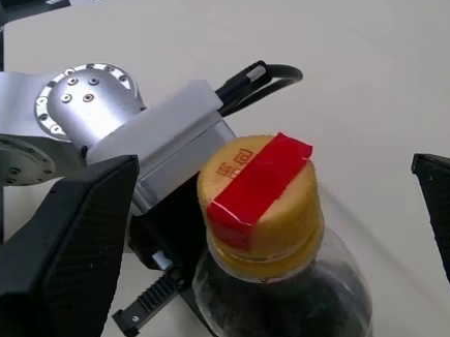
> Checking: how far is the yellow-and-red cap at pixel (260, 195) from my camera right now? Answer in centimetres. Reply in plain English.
Roughly 9.8 cm from the viewpoint.
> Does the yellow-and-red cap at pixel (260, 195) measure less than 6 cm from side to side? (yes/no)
yes
